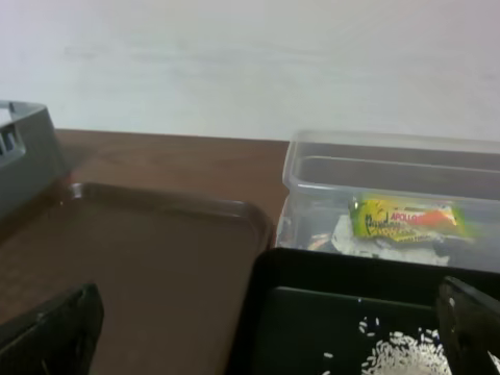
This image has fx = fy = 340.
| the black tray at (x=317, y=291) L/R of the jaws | Right. |
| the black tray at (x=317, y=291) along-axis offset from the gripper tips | 17 centimetres. |
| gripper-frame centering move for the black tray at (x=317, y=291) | 5 centimetres to the right / 15 centimetres down. |
